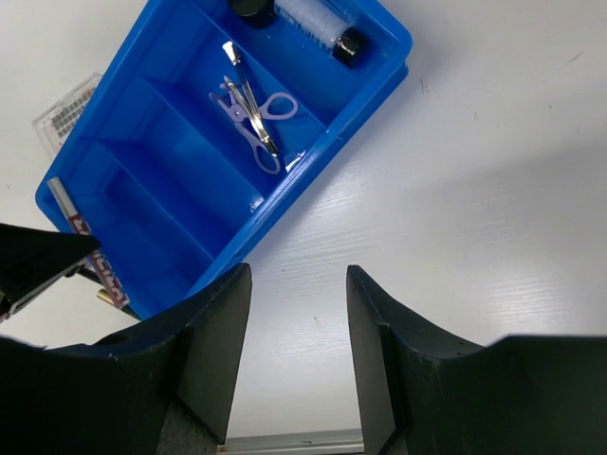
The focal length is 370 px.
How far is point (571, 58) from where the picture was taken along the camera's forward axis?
0.306 meters

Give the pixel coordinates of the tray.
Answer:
[321, 156]

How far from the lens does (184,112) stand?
35.8 cm

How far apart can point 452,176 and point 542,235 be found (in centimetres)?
9.5

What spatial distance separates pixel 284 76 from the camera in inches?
14.53

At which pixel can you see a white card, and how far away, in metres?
[65, 112], 0.449 metres

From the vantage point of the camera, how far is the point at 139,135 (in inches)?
16.24

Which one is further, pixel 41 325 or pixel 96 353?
pixel 41 325

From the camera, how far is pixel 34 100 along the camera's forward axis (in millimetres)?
459

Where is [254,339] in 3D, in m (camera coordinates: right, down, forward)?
(-0.066, 0.134, 0.431)

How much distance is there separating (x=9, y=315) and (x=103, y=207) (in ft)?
0.557

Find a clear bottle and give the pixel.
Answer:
[319, 25]

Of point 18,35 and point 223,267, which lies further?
point 18,35

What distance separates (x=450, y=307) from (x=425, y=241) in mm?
71

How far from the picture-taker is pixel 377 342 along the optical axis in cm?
8.0

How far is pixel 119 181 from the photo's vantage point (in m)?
0.438

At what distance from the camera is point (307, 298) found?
15.93 inches

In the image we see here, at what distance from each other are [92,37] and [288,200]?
30.2cm

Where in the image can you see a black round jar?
[251,8]

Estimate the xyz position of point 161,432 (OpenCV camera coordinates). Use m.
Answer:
(-0.028, 0.039, 0.069)

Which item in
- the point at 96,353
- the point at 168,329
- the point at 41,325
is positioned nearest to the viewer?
the point at 96,353
